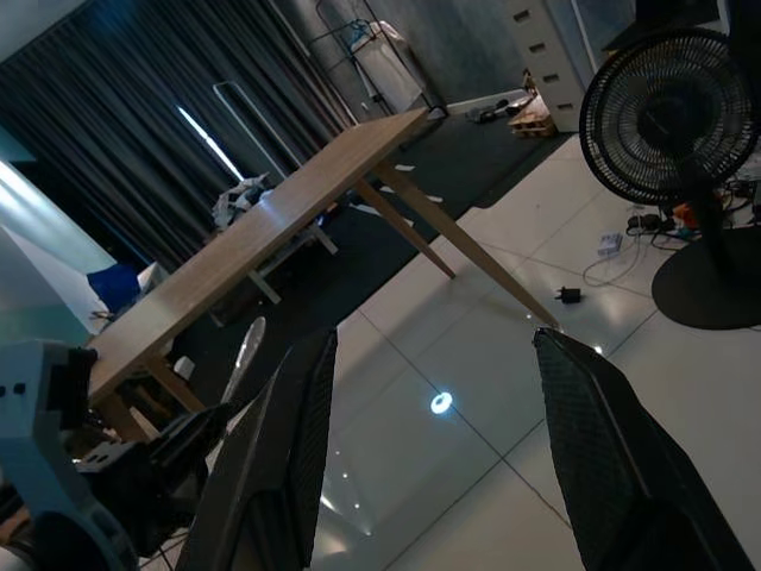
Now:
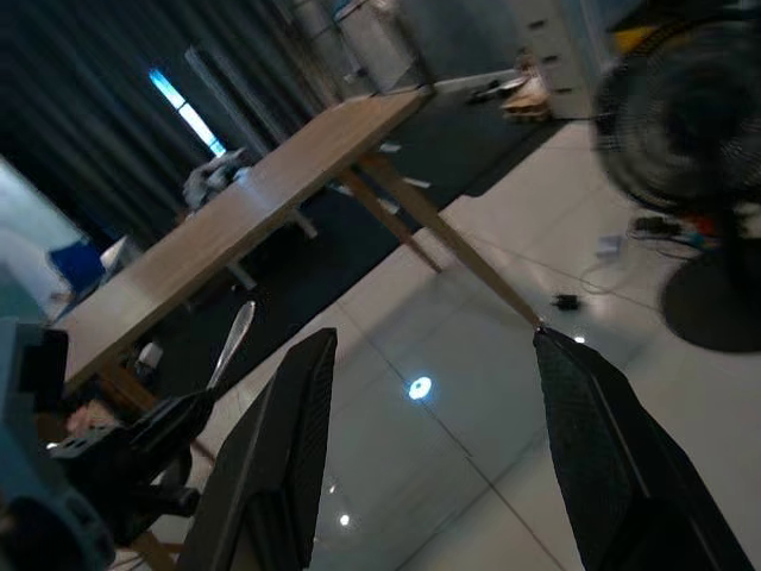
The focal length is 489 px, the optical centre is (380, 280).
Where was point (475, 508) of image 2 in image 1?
[488, 481]
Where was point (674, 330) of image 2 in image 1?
[669, 314]
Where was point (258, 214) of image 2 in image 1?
[289, 219]
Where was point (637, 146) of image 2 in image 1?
[619, 147]
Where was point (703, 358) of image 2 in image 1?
[692, 337]
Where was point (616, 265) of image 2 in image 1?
[616, 261]
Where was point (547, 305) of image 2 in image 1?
[552, 299]
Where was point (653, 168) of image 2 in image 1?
[633, 166]
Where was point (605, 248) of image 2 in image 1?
[606, 245]
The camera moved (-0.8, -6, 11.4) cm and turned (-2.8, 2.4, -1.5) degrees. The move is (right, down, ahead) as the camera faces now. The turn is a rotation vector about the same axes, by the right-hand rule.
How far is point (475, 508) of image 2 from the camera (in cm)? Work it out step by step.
In image 1: (488, 481)
Lens distortion: small
With the camera's turn undone = (488, 481) rotated by (2.8, -2.4, 1.5) degrees = (460, 455)
Parallax in y = 455 - 508 = -53 px
Pixels from centre = 455 - 280 = 175 px
Depth = (focal length * move down - pixels from centre * move ahead) / parallax = (489 * (-6) - 175 * 11.4) / (-53) = (-2934 - 1995) / (-53) = -4929 / (-53) = 93.0 cm
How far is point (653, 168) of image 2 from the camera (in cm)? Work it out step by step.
In image 1: (633, 166)
Lens distortion: small
With the camera's turn undone = (633, 166) rotated by (2.8, -2.4, 1.5) degrees = (614, 150)
Parallax in x = 614 - 653 = -39 px
Pixels from centre = 614 - 380 = 234 px
Depth = (focal length * move right - pixels from centre * move ahead) / parallax = (489 * (-0.8) - 234 * 11.4) / (-39) = (-391.2 - 2667.6) / (-39) = -3058.8 / (-39) = 78.4 cm
